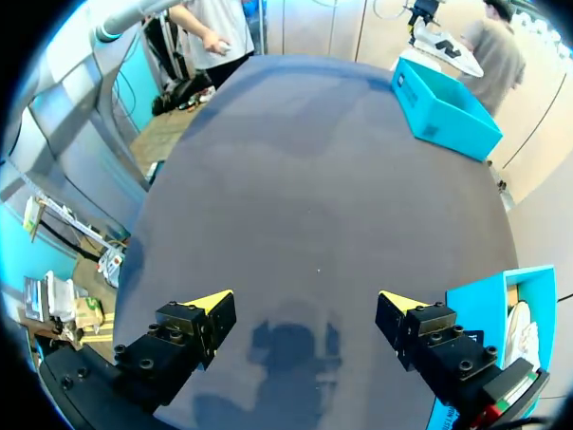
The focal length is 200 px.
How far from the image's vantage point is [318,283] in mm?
289

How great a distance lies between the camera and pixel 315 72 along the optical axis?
0.632 meters

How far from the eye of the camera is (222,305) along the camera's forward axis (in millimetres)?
95

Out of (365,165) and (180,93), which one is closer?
(365,165)

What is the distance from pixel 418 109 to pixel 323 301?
53.4cm

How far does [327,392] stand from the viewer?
205 millimetres

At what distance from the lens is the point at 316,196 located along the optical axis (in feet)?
1.181

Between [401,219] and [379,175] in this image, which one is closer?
[401,219]

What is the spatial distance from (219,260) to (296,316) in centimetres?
15.2

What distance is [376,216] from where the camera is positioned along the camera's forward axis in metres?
0.335

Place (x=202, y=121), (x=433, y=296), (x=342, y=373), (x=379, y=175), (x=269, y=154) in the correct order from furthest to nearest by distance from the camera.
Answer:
(x=202, y=121)
(x=269, y=154)
(x=379, y=175)
(x=433, y=296)
(x=342, y=373)

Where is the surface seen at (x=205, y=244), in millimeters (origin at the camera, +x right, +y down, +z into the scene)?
(-143, 50, 328)

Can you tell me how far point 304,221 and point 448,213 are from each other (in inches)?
12.57

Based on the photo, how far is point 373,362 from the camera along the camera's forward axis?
22.2 centimetres

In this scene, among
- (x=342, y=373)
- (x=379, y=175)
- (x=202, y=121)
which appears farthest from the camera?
(x=202, y=121)

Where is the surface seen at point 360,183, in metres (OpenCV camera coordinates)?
(0.143, -0.063, 0.370)

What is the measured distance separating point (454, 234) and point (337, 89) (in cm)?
55.7

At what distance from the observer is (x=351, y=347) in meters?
0.237

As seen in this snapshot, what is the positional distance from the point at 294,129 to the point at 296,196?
194 millimetres

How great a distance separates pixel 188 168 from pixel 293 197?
10.18 inches

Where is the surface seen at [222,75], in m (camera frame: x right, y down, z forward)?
(-0.347, -0.713, 0.806)

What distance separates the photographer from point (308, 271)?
0.299 m

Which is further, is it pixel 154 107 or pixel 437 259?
pixel 154 107
